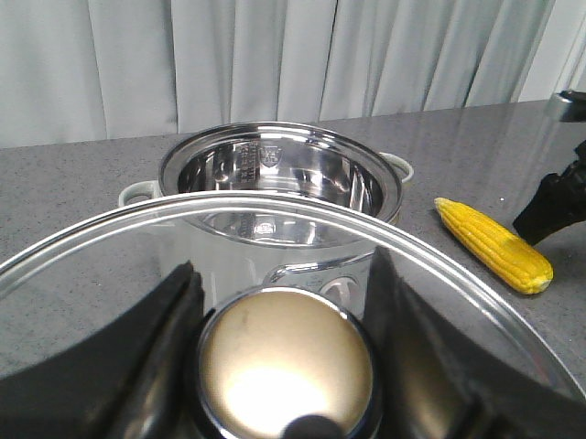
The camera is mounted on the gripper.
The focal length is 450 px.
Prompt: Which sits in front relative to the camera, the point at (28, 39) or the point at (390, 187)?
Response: The point at (390, 187)

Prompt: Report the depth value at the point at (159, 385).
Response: 8.2 centimeters

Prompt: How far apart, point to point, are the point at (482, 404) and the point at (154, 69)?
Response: 73.9 centimeters

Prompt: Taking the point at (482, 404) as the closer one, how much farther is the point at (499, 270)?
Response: 45.6 centimeters

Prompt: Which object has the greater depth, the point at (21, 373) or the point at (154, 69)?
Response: The point at (154, 69)

